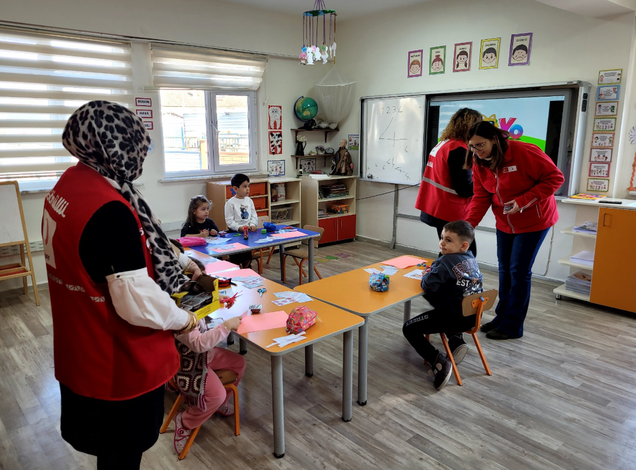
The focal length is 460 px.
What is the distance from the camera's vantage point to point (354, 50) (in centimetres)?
639

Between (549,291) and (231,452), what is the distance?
3642 mm

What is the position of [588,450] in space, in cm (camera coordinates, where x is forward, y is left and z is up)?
(231, -136, -109)

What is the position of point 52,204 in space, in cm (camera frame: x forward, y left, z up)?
(132, 76, 9)

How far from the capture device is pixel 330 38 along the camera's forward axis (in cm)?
657

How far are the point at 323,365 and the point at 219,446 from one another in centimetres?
101

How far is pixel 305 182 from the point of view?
6.38 m

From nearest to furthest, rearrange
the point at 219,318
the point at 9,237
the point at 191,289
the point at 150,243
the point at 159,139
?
1. the point at 150,243
2. the point at 191,289
3. the point at 219,318
4. the point at 9,237
5. the point at 159,139

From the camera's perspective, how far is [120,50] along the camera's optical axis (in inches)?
192

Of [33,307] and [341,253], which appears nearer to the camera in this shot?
[33,307]

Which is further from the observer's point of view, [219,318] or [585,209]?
[585,209]

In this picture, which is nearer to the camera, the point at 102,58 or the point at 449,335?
the point at 449,335

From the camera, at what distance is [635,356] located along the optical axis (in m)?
3.29

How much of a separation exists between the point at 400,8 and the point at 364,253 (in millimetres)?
3121

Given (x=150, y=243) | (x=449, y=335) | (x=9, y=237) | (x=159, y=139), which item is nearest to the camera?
(x=150, y=243)

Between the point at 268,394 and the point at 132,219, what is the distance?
1.87 m

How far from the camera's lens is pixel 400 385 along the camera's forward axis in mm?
2922

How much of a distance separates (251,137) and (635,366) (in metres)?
4.87

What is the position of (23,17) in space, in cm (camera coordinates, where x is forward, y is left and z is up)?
(422, 271, 200)

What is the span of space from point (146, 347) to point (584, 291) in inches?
163

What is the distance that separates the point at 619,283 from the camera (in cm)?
394

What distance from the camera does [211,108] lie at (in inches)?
227

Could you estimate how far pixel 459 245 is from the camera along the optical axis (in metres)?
2.87
